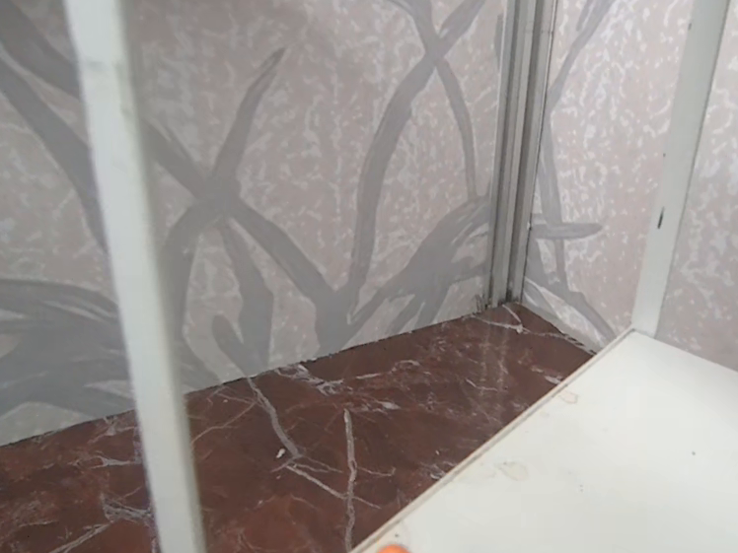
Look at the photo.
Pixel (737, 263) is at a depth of 48.0 centimeters.
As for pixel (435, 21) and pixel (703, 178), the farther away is pixel (435, 21).
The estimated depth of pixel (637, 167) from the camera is 55.2 centimeters.
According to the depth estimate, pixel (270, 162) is 56.7 centimeters from the camera.
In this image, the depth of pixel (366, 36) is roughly 56.8 centimeters.
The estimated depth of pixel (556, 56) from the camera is 61.0 centimeters.
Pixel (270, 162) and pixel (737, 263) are 37.8 centimeters apart.
